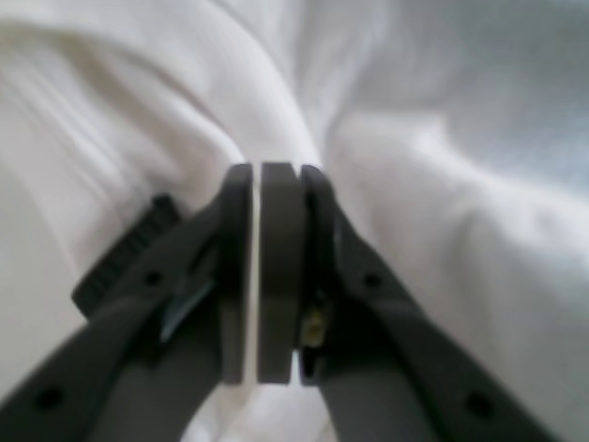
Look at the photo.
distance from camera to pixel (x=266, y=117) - 0.146 m
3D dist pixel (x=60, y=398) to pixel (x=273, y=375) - 0.048 m
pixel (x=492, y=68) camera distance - 0.163 m
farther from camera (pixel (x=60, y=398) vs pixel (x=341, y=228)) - Pixel (x=341, y=228)
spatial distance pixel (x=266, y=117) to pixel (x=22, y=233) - 0.098 m
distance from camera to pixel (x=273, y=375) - 0.101 m
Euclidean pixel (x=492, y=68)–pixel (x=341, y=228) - 0.096 m
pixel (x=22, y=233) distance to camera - 0.174 m
